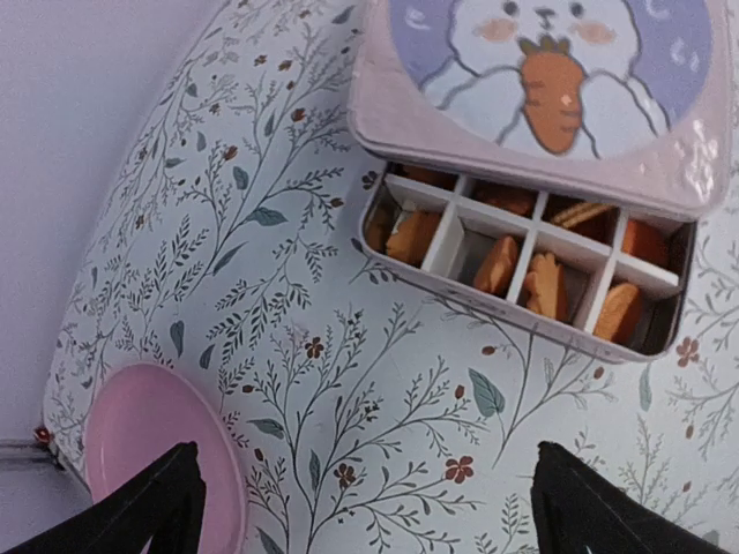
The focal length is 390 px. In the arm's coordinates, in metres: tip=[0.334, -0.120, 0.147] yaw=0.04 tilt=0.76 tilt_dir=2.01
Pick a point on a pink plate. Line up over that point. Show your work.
Pink plate: pixel (147, 410)
Where the gripper would land: (451, 408)
Offset right in the image ≈ -0.255 m
Offset up in the image ≈ -0.021 m
Image right, in the arm's axes = (cos(yaw), sin(yaw)) = (cos(0.04), sin(0.04)) = (0.999, 0.040)
Image up, in the arm's axes = (-sin(yaw), cos(yaw)) = (-0.040, 0.999)
Move = offset right * image right + offset up * image up = -0.255 * (0.999, 0.040) + (-0.021) * (-0.040, 0.999) = (-0.254, -0.031) m
Goal = tip + move = (0.334, -0.120) + (-0.254, -0.031) = (0.080, -0.151) m
Distance to move = sqrt((-0.254)^2 + (-0.031)^2) = 0.256 m
Lined up before the move (within 0.02 m)? 0.256 >= 0.02, so no
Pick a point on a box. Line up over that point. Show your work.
Box: pixel (589, 100)
Where the gripper would land: (451, 408)
Offset right in the image ≈ 0.084 m
Offset up in the image ≈ 0.133 m
Image right, in the arm's axes = (cos(yaw), sin(yaw)) = (cos(0.04), sin(0.04)) = (0.999, 0.040)
Image up, in the arm's axes = (-sin(yaw), cos(yaw)) = (-0.040, 0.999)
Move = offset right * image right + offset up * image up = 0.084 * (0.999, 0.040) + 0.133 * (-0.040, 0.999) = (0.079, 0.136) m
Goal = tip + move = (0.334, -0.120) + (0.079, 0.136) = (0.413, 0.016) m
Distance to move = sqrt(0.079^2 + 0.136^2) = 0.157 m
Lined up before the move (within 0.02 m)? 0.157 >= 0.02, so no
